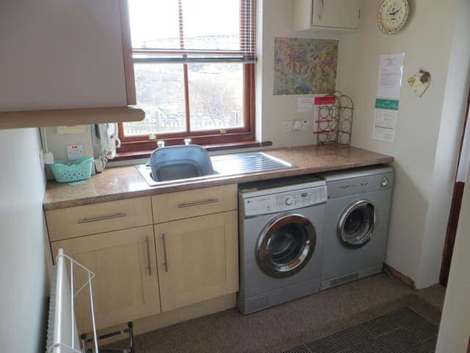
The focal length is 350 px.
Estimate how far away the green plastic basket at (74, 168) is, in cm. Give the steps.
Edge pixels: (51, 172), (93, 166)
Physical size ≈ 24.6 cm
Size in pixels = √((93 − 51)² + (172 − 166)²) = 42 px
Depth = focal length × physical size / size in pixels = 350 × 24.6 / 42 = 205.0 cm
